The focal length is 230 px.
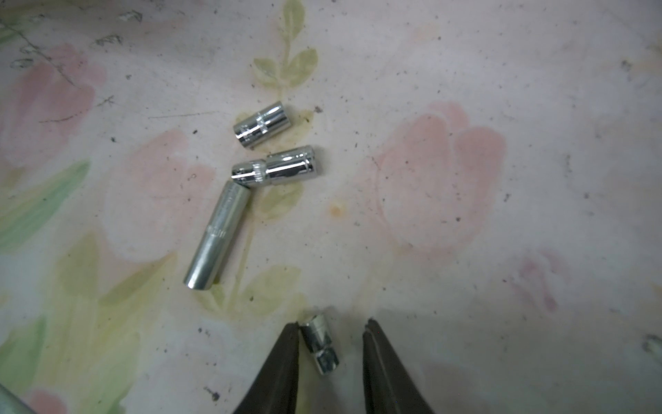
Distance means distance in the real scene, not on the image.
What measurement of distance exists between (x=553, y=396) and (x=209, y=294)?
14.4cm

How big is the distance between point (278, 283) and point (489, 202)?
0.325 feet

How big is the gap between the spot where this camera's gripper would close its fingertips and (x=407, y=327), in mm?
33

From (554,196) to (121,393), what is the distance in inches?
8.16

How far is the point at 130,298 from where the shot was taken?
11.1cm

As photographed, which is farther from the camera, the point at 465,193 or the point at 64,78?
the point at 64,78

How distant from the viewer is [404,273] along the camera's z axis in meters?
0.10

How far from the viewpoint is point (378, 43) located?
0.12 metres

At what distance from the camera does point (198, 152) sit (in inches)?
4.76

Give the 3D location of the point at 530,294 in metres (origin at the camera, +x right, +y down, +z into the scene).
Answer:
(0.082, 0.034, 0.094)

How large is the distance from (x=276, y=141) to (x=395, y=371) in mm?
101

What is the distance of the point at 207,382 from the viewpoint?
101mm

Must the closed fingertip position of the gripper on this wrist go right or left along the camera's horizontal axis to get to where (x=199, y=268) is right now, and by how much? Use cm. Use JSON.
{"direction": "left", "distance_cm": 5.6}

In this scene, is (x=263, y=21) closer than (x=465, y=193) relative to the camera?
No

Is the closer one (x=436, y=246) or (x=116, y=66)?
(x=436, y=246)

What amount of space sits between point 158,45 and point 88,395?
0.562 ft

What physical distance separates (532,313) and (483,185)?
0.05 metres

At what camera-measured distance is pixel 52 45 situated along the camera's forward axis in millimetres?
145

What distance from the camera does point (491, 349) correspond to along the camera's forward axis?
0.09 metres

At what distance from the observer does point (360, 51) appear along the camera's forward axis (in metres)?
0.12

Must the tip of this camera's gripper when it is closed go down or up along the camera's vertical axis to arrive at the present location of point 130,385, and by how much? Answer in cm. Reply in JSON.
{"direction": "down", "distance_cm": 2.6}

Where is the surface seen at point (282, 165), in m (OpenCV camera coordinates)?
(-0.020, -0.016, 0.103)

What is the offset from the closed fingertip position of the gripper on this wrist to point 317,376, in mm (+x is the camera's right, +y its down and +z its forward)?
(-5, 16, 1)

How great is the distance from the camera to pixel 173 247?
113 millimetres

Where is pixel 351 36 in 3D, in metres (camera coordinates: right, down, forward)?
(0.013, -0.082, 0.123)
